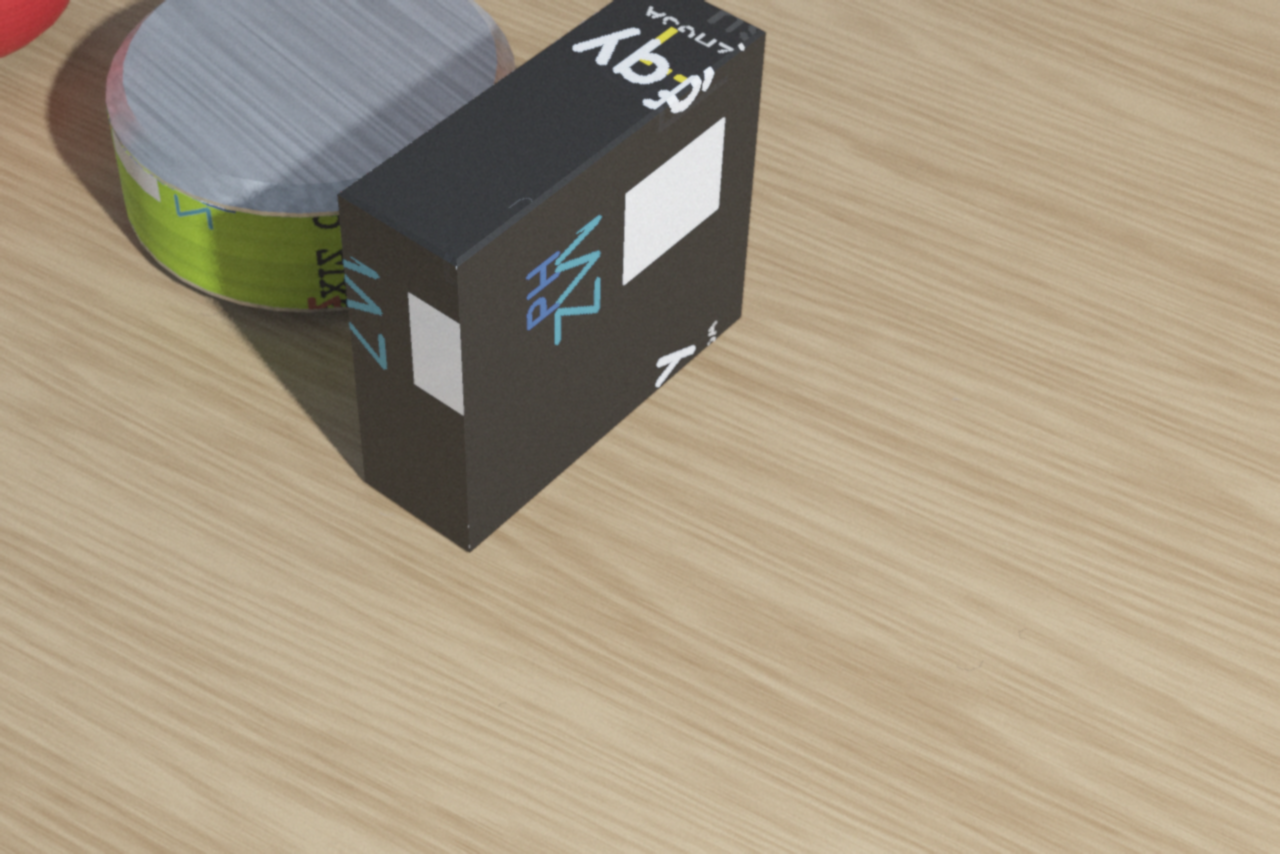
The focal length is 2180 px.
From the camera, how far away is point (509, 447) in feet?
1.310

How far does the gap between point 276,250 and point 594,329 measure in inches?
2.86

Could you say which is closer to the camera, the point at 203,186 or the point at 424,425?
the point at 424,425

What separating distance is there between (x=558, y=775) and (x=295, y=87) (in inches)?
6.21

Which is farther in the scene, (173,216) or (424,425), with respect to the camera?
(173,216)

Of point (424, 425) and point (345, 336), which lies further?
point (345, 336)

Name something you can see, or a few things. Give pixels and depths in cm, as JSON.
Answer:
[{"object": "box", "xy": [550, 257], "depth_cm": 37.7}]

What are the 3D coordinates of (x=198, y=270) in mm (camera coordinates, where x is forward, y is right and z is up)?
(445, -90, 32)

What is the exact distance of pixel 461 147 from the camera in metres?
0.373

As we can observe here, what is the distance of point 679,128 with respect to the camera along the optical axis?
391mm

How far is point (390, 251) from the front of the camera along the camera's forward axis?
1.197ft

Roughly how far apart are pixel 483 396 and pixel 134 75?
12.0cm

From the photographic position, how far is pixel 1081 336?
453 mm

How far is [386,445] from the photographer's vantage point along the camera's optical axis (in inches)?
15.94

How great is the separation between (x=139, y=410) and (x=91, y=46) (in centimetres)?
12.0

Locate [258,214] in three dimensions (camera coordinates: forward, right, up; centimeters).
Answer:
(42.7, -7.5, 4.2)

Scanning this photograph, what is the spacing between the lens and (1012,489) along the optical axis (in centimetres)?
42.4

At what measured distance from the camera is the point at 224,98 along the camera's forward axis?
443 mm
